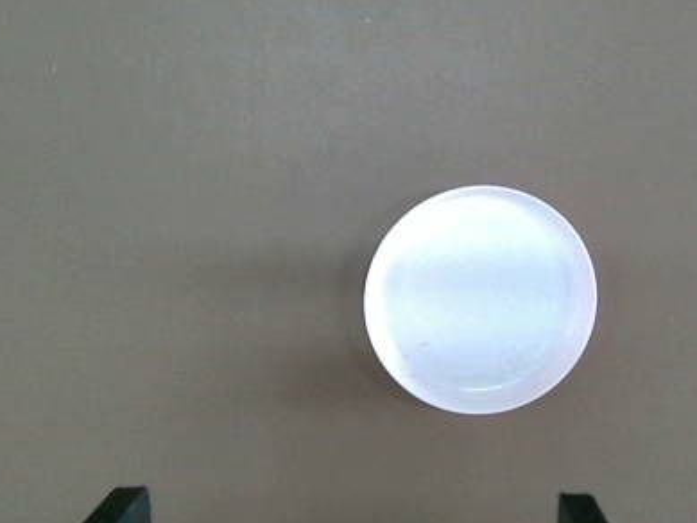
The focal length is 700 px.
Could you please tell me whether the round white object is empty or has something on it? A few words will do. It is empty
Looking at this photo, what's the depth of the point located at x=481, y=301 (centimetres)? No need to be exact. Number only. 56
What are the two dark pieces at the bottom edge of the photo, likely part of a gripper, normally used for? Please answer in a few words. Grasping and holding objects
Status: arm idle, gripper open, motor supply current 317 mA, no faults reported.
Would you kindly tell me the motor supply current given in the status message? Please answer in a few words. 317 mA
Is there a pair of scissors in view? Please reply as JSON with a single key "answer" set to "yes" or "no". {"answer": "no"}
